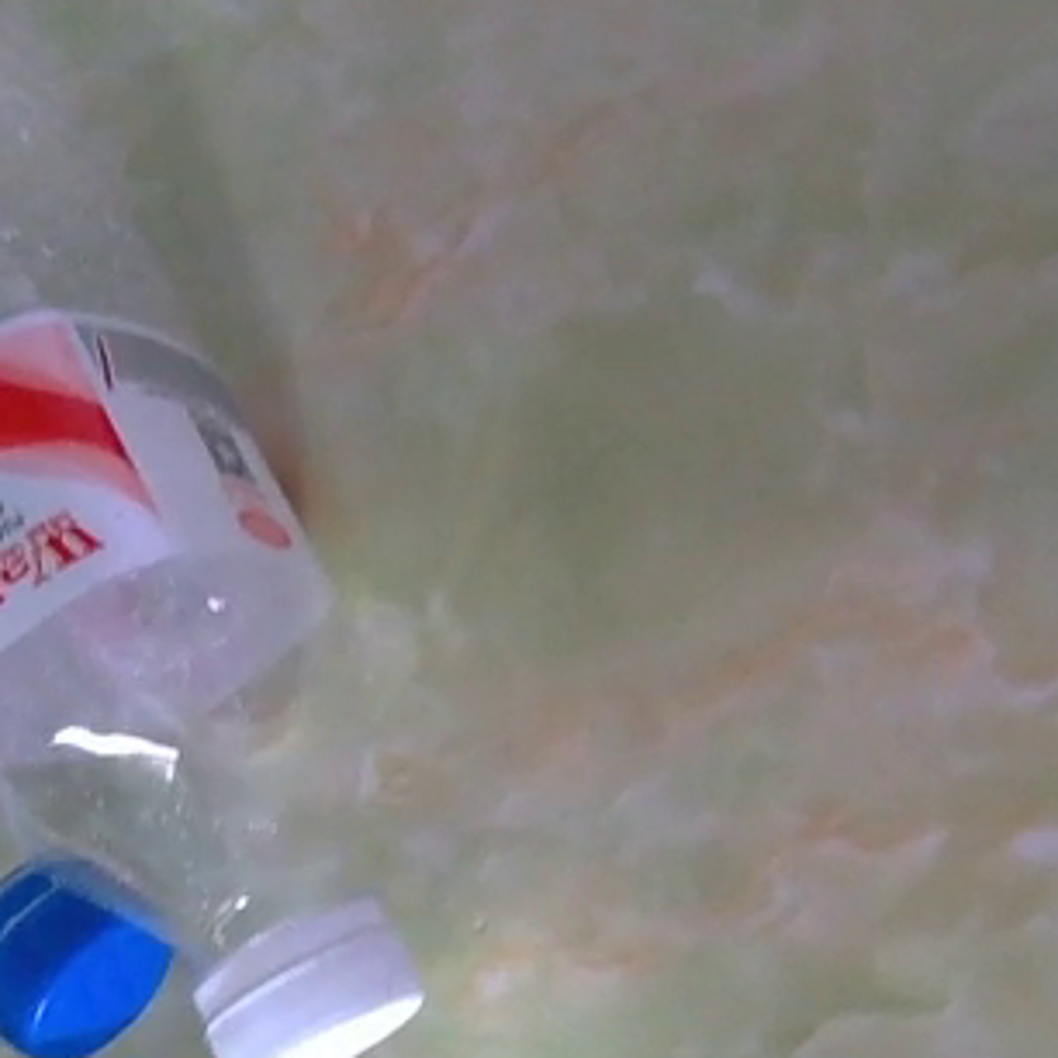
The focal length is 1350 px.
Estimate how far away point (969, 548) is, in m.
0.219
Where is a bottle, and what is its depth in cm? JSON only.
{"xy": [70, 541], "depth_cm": 19.8}
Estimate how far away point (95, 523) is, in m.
0.199
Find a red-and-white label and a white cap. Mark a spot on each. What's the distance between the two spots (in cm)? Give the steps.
Red-and-white label: at (63, 454), depth: about 20.2 cm
White cap: at (316, 990), depth: about 19.8 cm
Gap across the image: about 8.9 cm
Depth gap = 20.2 - 19.8 = 0.4 cm
Distance = sqrt(gap across the image^2 + depth gap^2) = sqrt(8.9^2 + 0.4^2) = 8.9 cm
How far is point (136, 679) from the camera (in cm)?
20.0
